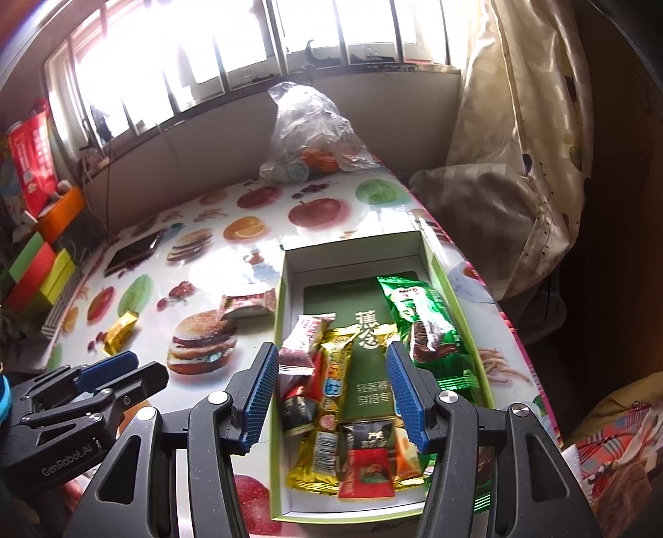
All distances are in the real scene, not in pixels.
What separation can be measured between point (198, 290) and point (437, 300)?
28.1 cm

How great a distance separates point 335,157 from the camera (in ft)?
1.329

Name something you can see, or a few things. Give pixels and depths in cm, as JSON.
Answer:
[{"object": "pink wrapped snack", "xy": [248, 303], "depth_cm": 24.8}, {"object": "gold wrapped snack", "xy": [119, 331], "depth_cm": 25.1}, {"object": "dark phone", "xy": [132, 252], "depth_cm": 41.1}, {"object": "green box", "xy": [283, 314], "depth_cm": 22.0}, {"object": "long green packet", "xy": [427, 326], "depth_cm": 17.2}]

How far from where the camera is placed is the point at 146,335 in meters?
0.264

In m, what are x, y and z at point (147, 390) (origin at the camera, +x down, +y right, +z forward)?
(0.065, -0.110, 0.114)

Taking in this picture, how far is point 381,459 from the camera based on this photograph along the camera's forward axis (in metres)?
0.133

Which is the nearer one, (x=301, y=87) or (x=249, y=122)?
(x=301, y=87)

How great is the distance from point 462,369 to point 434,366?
2.0 centimetres

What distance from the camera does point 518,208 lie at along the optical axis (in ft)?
1.385

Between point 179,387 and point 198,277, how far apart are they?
0.529 ft

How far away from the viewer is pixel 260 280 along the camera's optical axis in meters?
0.295

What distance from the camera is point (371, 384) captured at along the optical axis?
187 mm

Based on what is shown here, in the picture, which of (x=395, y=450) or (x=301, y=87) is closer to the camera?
(x=395, y=450)

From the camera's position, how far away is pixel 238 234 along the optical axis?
1.242ft

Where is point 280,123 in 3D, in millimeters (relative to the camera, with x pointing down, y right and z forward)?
(-286, -90, 393)

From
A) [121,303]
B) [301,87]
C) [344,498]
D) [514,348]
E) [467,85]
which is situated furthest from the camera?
[467,85]

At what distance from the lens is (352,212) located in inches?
14.26

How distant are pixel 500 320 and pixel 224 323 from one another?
28.2cm
